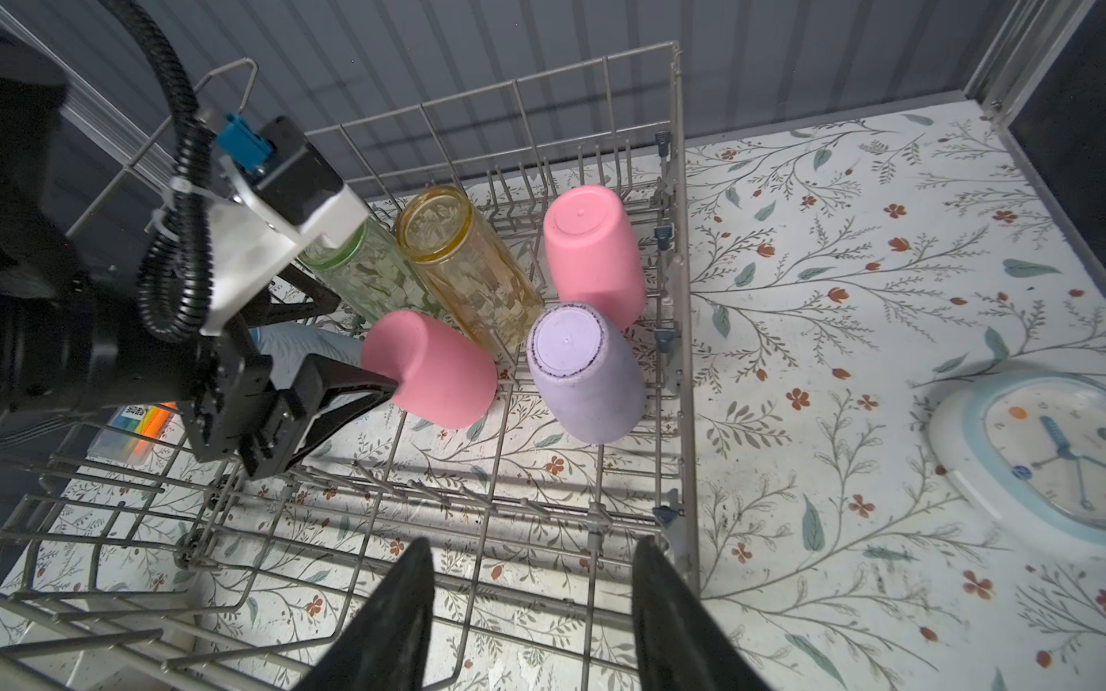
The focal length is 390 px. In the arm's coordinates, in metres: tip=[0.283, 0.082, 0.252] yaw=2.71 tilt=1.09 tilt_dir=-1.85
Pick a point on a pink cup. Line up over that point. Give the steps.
Pink cup: at (416, 351)
Going straight down, the gripper lands at: (623, 599)
Gap right in the image ~ -0.112 m
Gap up in the image ~ 0.136 m
Image right, in the arm's axes = (cos(yaw), sin(yaw)) = (cos(2.71), sin(2.71)) = (-0.908, 0.418)
Image up, in the arm's axes = (-sin(yaw), cos(yaw)) = (-0.418, -0.908)
Move = gap right * image right + gap up * image up = -0.112 * (-0.908, 0.418) + 0.136 * (-0.418, -0.908) = (0.045, -0.170) m
Target = tip + move = (0.283, 0.082) + (0.045, -0.170) = (0.328, -0.088) m
Length of the move = sqrt(0.045**2 + (-0.170)**2) = 0.176 m
Already lined up (within 0.02 m)? 0.176 >= 0.02, so no
